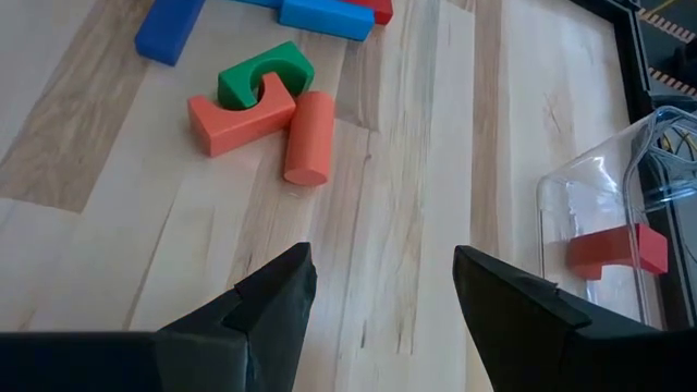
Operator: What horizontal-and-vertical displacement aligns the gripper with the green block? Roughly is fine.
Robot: left: 61 mm and up: 60 mm
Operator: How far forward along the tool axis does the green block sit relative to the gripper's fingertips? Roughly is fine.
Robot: approximately 164 mm
